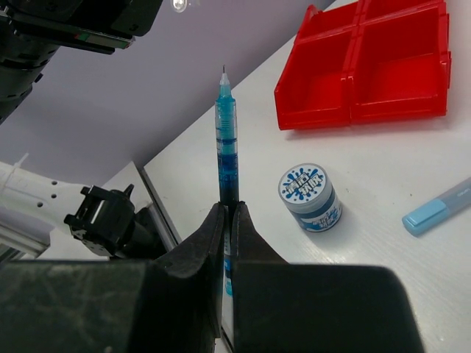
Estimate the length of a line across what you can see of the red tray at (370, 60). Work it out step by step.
True size ≈ 24.5 cm
Edges: (285, 67), (450, 58)
Apparent size = √((450 − 285)² + (67 − 58)²) = 165 px
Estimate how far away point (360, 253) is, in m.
0.339
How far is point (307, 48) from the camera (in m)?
0.540
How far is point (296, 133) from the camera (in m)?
0.514
